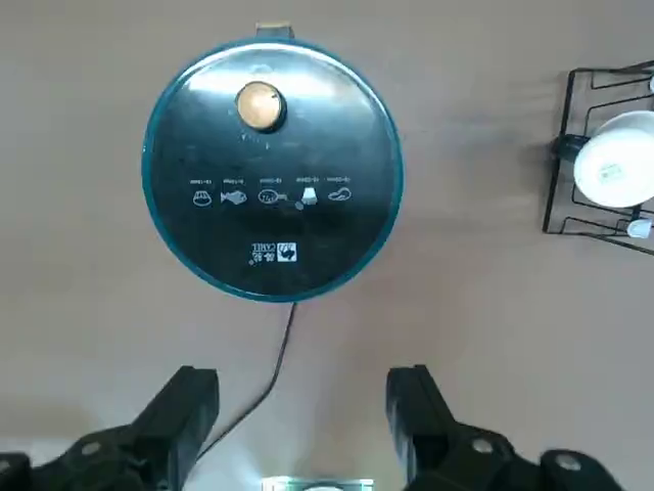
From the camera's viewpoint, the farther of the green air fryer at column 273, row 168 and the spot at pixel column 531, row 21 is the spot at pixel column 531, row 21.
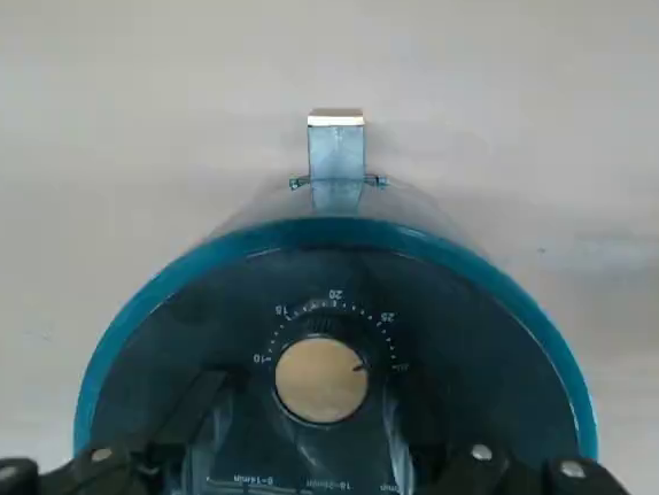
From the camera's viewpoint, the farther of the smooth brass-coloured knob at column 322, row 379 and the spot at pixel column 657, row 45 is the spot at pixel column 657, row 45.
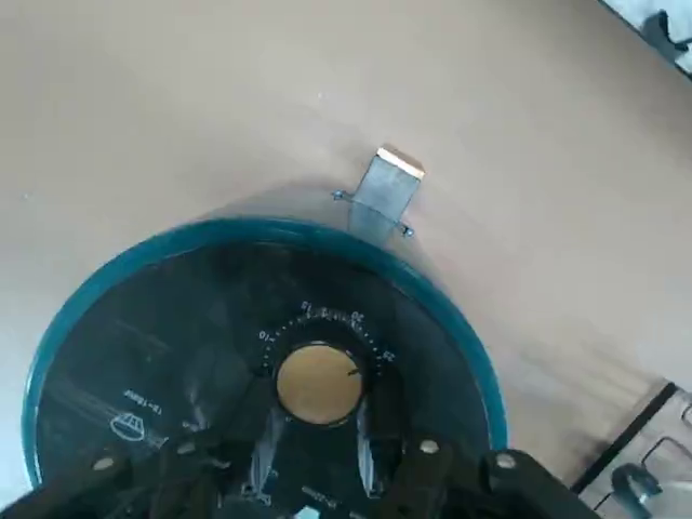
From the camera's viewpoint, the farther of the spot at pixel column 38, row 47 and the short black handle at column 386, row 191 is the spot at pixel column 38, row 47.
